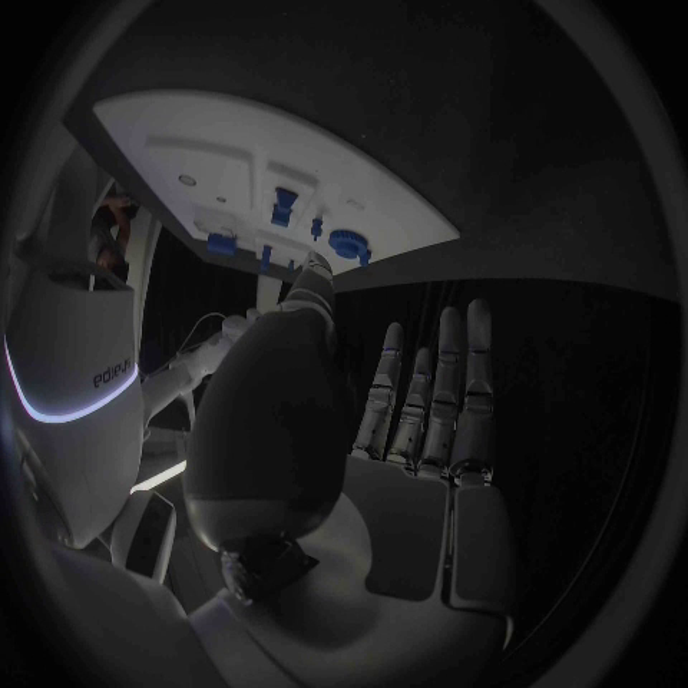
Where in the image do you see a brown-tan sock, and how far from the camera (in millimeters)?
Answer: Brown-tan sock not visible
Locate the board with one point.
Answer: (x=215, y=151)
